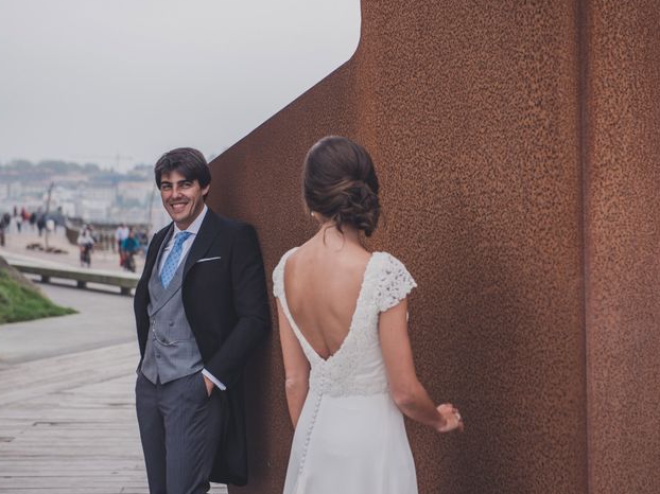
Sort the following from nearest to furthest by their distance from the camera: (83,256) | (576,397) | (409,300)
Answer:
(576,397) < (409,300) < (83,256)

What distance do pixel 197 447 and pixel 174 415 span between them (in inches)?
6.2

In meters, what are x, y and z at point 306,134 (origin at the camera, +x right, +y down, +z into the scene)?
(-0.09, -0.43, 3.25)

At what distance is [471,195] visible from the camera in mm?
2162

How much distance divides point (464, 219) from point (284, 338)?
1.84 ft

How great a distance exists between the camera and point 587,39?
1754 mm

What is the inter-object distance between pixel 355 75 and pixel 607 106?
1215 millimetres

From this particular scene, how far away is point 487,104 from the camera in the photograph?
2.07 m

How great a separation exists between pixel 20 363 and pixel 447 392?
346 inches

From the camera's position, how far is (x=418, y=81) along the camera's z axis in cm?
242

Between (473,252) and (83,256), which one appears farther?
(83,256)

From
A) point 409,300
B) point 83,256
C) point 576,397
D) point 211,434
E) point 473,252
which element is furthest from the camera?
point 83,256

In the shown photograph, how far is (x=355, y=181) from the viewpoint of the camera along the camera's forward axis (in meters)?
1.83

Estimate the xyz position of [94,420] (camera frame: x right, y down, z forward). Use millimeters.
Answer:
(-1889, 1394, 6893)

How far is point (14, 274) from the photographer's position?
17508 mm

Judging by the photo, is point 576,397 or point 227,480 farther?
point 227,480

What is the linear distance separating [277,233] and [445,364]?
1341 mm

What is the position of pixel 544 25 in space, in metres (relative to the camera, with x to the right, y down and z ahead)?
(0.46, -0.48, 1.85)

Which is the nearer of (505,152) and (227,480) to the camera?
(505,152)

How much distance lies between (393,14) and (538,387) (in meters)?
1.25

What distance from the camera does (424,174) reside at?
2.42 metres

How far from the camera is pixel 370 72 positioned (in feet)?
8.95

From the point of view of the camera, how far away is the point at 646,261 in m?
1.86
